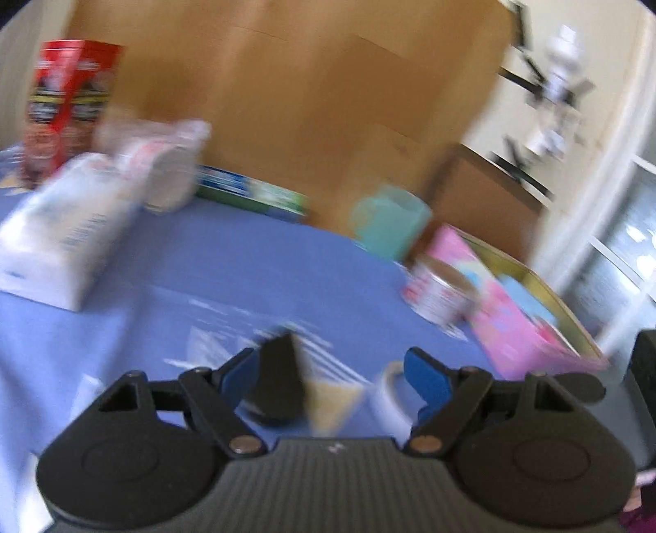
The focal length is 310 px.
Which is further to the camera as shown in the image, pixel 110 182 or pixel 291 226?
pixel 291 226

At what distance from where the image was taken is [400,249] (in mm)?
483

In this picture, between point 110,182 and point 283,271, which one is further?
point 283,271

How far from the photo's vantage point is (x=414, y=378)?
0.430 feet

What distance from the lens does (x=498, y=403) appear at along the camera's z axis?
84 millimetres

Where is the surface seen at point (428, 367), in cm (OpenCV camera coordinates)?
(3.8, 3.5, 12.0)

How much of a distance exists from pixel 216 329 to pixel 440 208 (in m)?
0.46

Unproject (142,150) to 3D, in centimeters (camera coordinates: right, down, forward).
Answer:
(-22.1, -15.0, 27.3)

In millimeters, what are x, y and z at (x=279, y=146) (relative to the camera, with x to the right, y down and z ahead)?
(-91, -218, 451)

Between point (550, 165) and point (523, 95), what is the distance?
0.19m

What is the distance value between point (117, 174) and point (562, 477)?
0.34 meters

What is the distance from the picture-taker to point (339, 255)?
0.42m

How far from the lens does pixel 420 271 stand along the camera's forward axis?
0.38 m

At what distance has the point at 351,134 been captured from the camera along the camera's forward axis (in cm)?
46.0

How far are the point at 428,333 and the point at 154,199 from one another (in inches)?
14.21

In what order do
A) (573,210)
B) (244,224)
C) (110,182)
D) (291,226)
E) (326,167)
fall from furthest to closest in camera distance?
1. (573,210)
2. (326,167)
3. (291,226)
4. (244,224)
5. (110,182)

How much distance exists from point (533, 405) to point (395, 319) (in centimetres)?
27.8

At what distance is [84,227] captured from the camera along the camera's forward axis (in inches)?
6.58

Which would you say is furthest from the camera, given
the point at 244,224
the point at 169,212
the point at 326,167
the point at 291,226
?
the point at 326,167

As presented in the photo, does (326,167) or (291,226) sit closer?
(291,226)

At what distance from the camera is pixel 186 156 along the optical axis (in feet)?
1.04

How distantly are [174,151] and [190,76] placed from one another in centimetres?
17.7

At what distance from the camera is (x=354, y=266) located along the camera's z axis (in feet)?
1.36
